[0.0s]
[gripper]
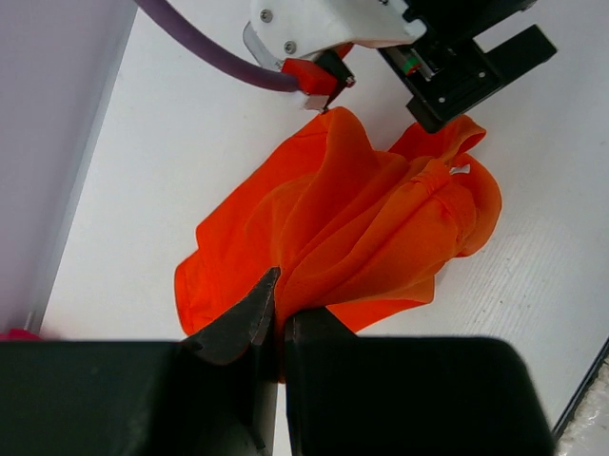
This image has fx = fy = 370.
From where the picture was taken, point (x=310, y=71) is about 16.7 cm away.
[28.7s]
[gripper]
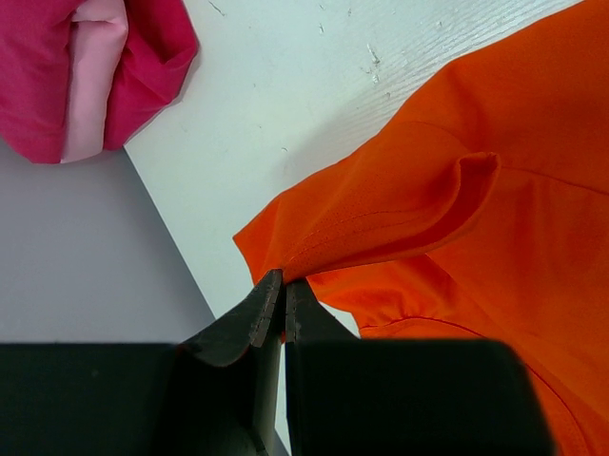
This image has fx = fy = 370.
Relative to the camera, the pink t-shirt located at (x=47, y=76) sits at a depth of 27.1 cm.
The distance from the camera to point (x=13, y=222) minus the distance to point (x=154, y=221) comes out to -10.0 cm.
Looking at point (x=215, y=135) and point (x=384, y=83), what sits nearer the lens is point (x=384, y=83).
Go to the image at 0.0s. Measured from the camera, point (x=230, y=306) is 48.5 cm away.
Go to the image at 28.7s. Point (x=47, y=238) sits 35.2 cm from the camera.
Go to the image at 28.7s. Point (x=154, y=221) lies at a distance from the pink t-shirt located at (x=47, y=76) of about 19.3 cm.
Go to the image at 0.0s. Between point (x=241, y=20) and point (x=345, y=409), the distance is 54.2 cm.
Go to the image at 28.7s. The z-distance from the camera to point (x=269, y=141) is 29.8 cm.
